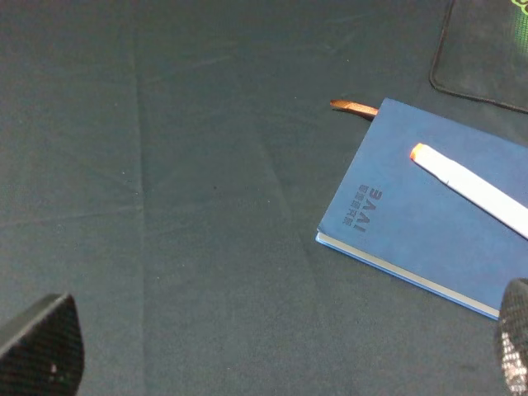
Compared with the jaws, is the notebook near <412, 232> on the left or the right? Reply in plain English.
In this image, the notebook near <412, 232> sits on the gripper's right.

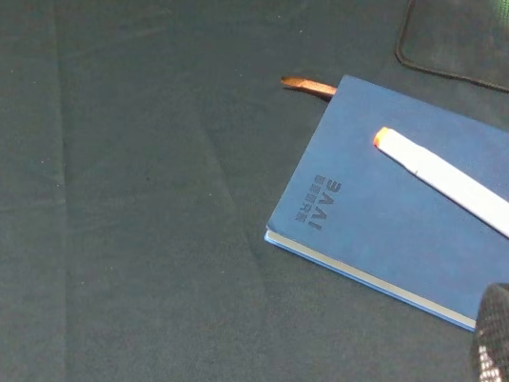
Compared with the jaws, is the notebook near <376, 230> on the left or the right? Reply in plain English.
In this image, the notebook near <376, 230> sits on the gripper's right.

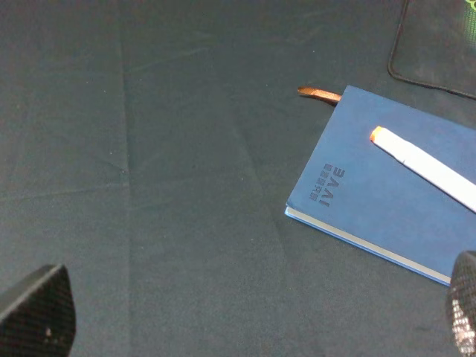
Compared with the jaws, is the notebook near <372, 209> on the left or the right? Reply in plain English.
In this image, the notebook near <372, 209> sits on the gripper's right.

